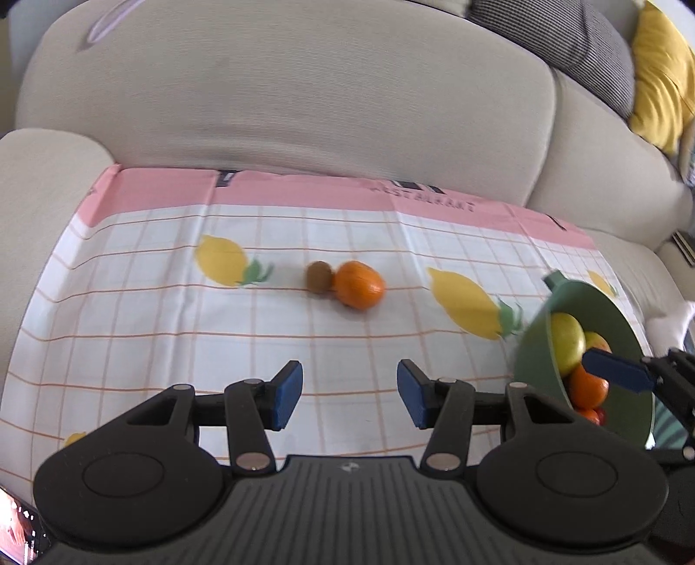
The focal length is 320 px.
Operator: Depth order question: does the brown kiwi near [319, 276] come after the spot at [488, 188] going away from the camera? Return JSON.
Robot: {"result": false}
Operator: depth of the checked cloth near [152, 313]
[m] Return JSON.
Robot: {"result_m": 0.253}
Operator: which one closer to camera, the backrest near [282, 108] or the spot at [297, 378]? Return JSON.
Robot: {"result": "spot at [297, 378]"}
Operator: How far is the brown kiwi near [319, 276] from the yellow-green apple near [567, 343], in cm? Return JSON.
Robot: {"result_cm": 25.1}
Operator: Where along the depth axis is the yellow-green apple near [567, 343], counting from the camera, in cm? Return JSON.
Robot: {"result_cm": 26.4}
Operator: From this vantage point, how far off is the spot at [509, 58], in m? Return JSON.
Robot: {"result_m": 0.402}
